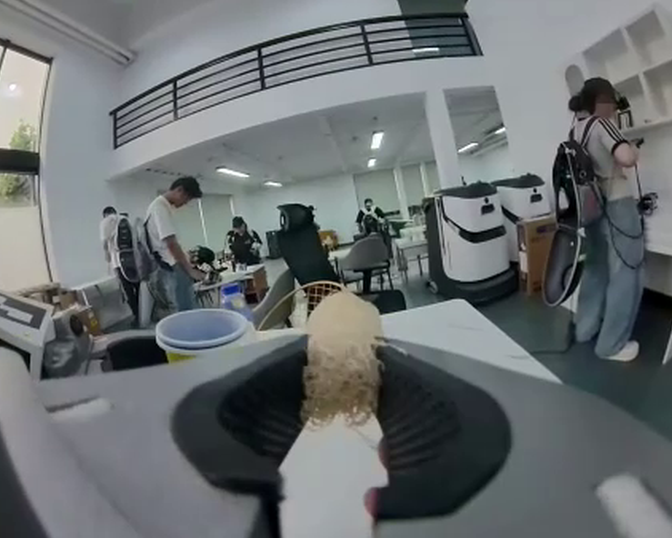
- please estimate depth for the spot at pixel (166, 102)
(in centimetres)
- Roughly 273.5 centimetres.
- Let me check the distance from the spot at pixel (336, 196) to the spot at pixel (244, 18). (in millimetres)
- I get 4163 millimetres.
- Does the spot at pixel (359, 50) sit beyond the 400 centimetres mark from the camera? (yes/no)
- No.
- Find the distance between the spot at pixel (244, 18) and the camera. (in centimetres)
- Looks like 231.9 centimetres.
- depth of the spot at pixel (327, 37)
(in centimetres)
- Roughly 235.9 centimetres from the viewpoint.
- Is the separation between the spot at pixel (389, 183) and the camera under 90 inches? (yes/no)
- No.
